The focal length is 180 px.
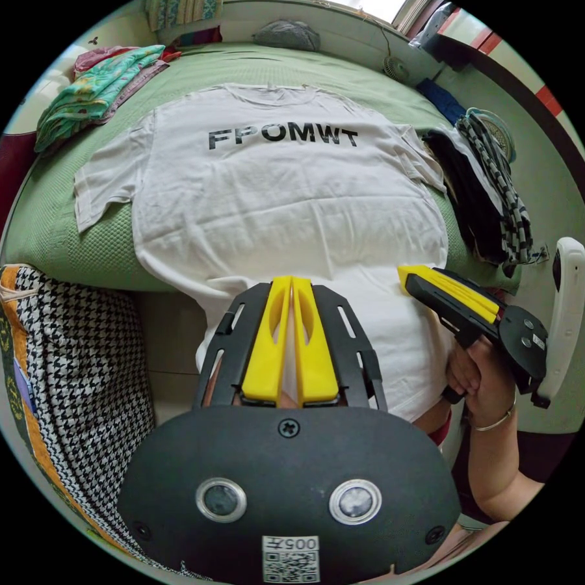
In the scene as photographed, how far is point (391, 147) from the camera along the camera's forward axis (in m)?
0.311

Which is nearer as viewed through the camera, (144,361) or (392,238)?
(392,238)

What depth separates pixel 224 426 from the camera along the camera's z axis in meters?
0.047

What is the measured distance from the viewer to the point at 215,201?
241 mm

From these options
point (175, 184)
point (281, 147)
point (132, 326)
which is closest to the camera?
point (175, 184)

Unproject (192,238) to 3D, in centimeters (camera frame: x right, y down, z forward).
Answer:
(-14.7, -7.8, 23.6)

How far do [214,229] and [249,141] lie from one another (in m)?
0.185

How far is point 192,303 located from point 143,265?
47.7 cm

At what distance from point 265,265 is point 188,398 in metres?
0.715

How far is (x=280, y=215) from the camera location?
0.848ft

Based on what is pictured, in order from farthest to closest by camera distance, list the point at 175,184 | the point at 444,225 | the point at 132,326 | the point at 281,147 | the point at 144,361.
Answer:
the point at 144,361, the point at 132,326, the point at 444,225, the point at 281,147, the point at 175,184

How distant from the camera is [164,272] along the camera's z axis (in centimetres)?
23.3

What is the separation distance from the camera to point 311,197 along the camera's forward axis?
0.264 meters

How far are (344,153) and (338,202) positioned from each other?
0.142m

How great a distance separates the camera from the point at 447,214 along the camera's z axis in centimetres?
32.0

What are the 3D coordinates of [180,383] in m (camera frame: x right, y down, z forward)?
(-0.465, 0.380, 0.617)

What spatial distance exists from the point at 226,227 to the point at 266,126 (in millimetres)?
228

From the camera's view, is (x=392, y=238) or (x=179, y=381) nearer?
(x=392, y=238)

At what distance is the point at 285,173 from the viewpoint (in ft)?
0.861

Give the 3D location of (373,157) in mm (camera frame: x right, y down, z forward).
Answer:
(178, -294, 311)

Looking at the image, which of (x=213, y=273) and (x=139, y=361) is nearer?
(x=213, y=273)

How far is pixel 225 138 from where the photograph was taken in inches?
9.78

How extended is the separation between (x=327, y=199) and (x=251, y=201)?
0.120 m
